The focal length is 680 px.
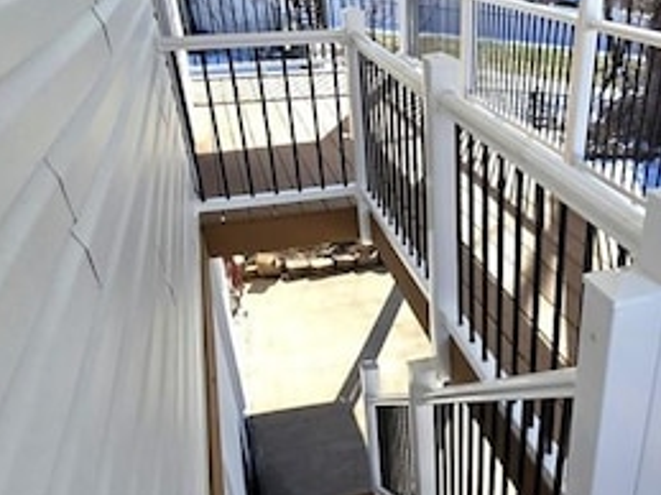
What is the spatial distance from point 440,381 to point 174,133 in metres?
2.17

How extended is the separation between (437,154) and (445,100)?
0.19m

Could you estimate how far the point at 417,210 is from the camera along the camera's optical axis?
332 cm

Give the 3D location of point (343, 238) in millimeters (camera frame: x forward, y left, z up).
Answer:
(4596, -121, 28)

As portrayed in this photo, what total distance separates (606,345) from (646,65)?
319 cm

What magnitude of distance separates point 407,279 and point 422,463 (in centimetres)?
116

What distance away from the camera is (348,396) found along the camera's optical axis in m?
6.75

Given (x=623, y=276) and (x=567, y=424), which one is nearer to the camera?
(x=623, y=276)

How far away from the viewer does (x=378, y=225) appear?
4.18 metres

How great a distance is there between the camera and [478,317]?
269 cm

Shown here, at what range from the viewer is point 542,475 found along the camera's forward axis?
182 centimetres

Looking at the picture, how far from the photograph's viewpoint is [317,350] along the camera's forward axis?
7.59m

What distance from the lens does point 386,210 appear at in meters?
3.95

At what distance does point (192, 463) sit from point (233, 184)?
2879 mm

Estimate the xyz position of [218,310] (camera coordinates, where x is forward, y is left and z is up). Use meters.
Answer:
(5.28, 0.78, -0.51)

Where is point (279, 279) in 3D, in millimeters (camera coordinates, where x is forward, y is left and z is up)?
(9160, 585, -483)

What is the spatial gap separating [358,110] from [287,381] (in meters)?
3.77

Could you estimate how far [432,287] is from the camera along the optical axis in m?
2.70

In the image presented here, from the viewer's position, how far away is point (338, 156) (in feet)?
16.7

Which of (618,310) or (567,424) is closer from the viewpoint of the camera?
(618,310)
